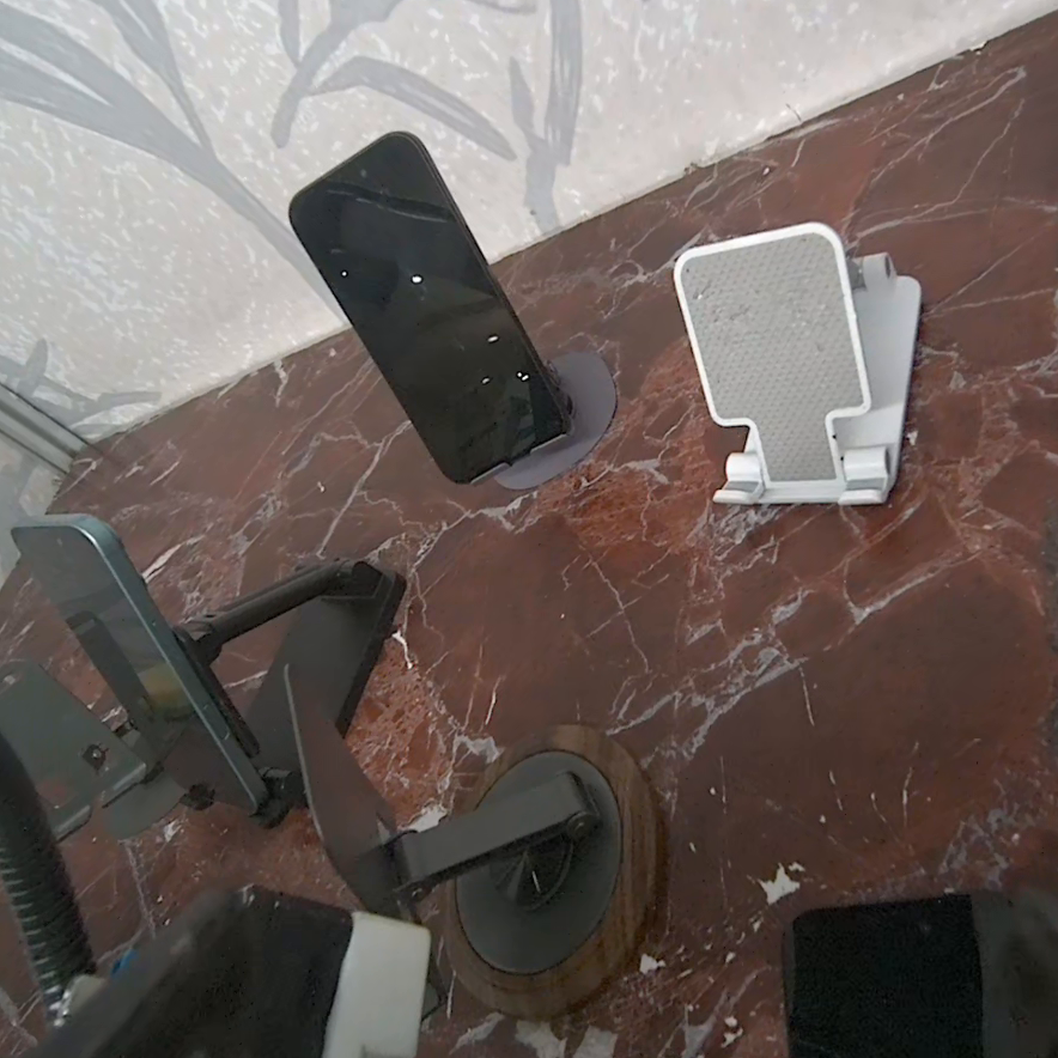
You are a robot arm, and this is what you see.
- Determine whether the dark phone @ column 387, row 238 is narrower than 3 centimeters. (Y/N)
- N
